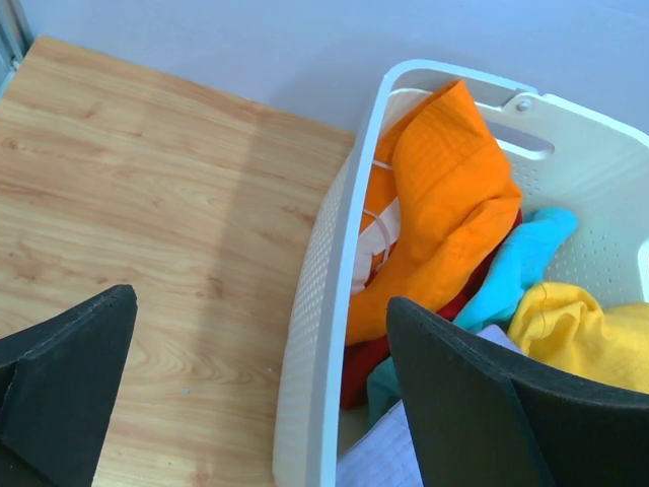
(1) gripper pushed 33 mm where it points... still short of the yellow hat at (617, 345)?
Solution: Yes
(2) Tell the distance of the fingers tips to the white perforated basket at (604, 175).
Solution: 400 mm
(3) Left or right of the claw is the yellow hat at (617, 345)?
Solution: Right
